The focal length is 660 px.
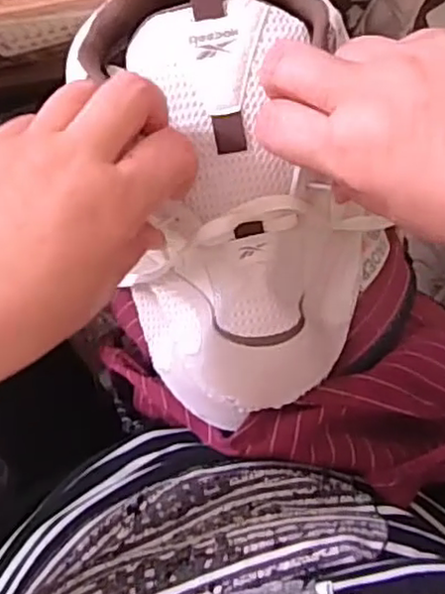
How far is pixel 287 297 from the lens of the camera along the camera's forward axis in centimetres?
35.9

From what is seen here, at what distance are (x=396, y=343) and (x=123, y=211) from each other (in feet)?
0.660

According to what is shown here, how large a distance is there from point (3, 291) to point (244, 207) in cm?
13.7

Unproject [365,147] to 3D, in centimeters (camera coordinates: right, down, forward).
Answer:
(5.4, -5.7, 24.9)

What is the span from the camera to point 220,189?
0.336 meters

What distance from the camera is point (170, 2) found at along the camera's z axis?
12.92 inches

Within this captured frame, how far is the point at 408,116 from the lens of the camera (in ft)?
0.788

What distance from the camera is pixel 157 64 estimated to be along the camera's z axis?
0.329 meters

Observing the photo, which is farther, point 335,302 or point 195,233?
point 335,302

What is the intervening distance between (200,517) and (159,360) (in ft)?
0.334

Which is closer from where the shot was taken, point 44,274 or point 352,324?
point 44,274

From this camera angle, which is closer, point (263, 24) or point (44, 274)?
point (44, 274)

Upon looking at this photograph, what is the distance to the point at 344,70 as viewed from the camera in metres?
0.256

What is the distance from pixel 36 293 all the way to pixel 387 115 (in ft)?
0.479

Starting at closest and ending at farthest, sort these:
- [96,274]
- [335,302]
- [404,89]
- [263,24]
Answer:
1. [404,89]
2. [96,274]
3. [263,24]
4. [335,302]

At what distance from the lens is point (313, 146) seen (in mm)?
264

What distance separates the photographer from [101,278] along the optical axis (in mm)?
274

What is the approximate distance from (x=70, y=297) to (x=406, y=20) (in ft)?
1.394

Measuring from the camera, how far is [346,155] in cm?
25.5

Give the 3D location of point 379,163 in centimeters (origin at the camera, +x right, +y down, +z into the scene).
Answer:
(5.9, -5.1, 24.7)

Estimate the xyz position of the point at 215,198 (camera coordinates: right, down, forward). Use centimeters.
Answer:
(-0.3, -5.0, 33.7)

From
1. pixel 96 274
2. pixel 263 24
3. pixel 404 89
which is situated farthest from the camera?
pixel 263 24

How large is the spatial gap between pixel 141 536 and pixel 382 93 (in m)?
0.245
